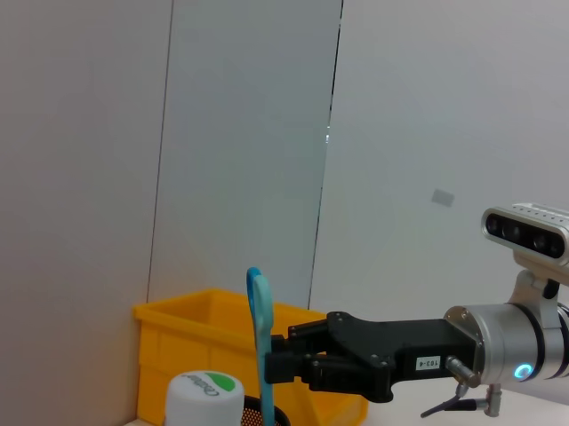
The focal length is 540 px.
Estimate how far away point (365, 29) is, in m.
0.861
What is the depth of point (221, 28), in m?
0.616
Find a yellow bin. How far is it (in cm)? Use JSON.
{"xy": [200, 330], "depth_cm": 50.9}
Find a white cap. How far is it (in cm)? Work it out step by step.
Location: (204, 398)
Edges: (167, 398), (244, 398)
Size in the image = 244 - 167 = 77 px
Actual size: about 3.0 cm
Depth = focal length * actual size / size in the image = 540 * 3.0 / 77 = 21.0 cm
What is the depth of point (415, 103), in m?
0.833
